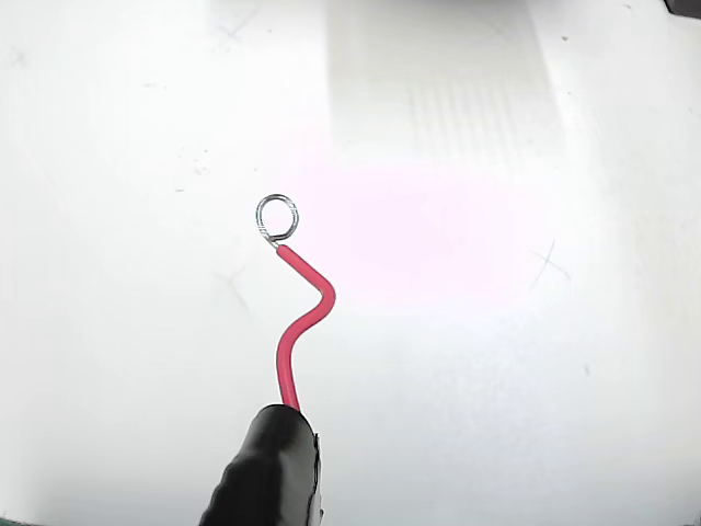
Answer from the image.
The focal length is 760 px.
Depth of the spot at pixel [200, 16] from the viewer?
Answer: I'd say 305mm.
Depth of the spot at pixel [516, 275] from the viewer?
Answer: I'd say 253mm.
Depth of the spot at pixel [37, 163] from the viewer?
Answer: I'd say 273mm.
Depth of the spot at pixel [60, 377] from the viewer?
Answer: I'd say 237mm.
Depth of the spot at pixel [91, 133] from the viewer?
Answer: I'd say 279mm.
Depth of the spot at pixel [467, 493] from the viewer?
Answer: I'd say 222mm.
